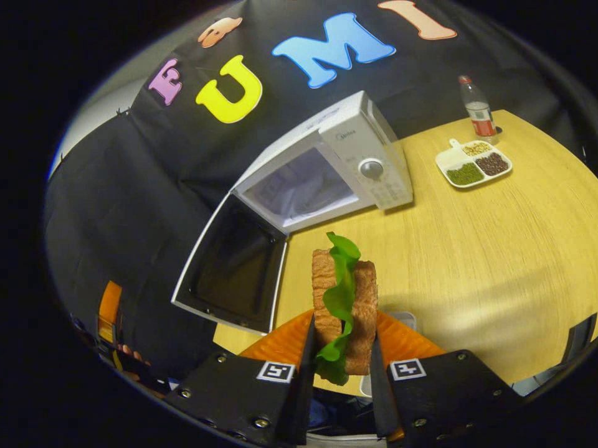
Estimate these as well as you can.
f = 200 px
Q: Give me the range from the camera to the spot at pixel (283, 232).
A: ~61.2 cm
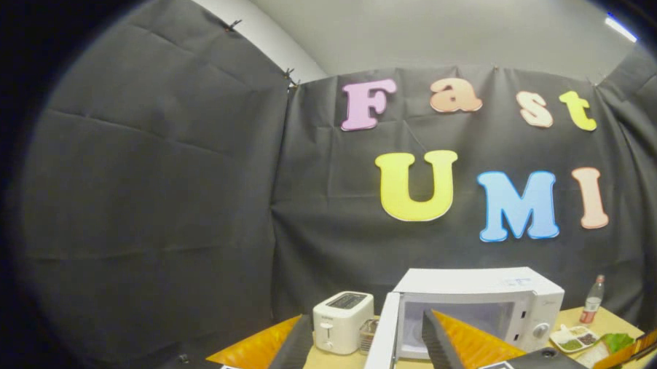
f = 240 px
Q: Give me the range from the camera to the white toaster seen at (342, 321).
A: ~53.8 cm
